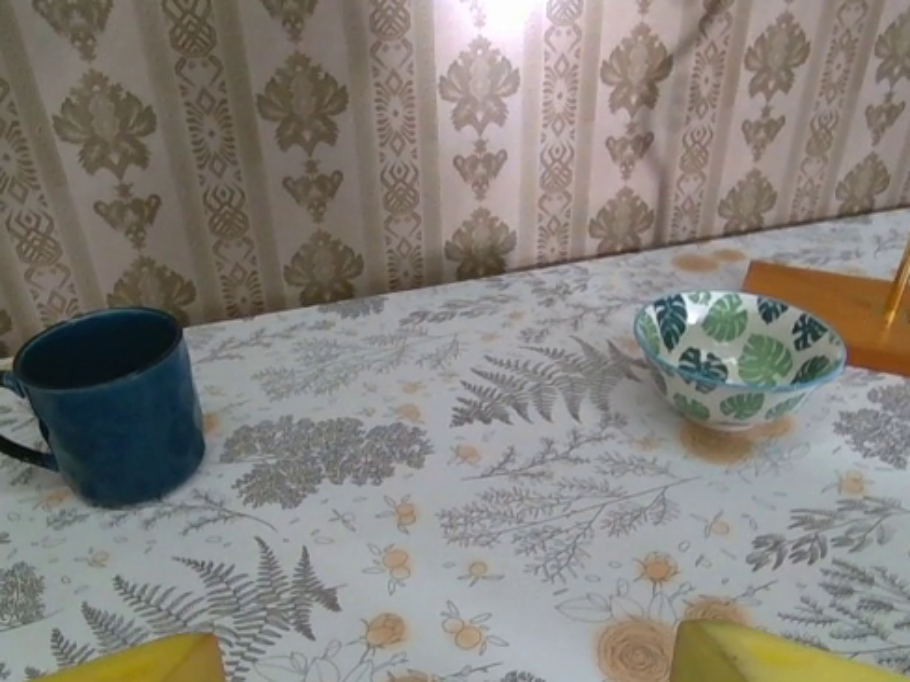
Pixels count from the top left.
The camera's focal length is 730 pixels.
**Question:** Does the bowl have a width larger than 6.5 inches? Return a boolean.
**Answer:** False

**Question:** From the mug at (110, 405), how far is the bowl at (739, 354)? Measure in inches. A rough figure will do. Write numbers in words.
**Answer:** Fifteen inches

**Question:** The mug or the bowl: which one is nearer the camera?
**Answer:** The mug

